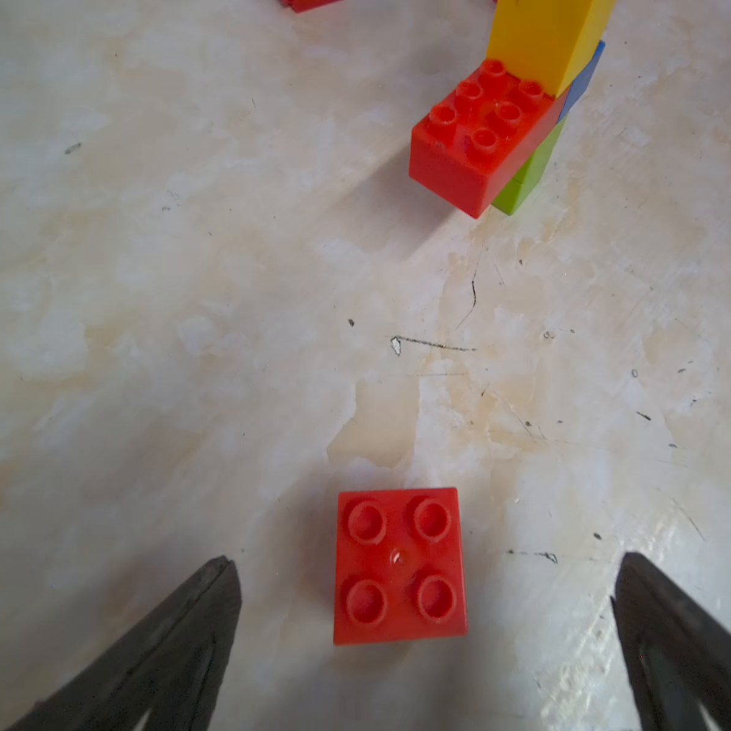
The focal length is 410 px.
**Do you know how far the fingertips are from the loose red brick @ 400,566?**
It measures 0.8 centimeters.

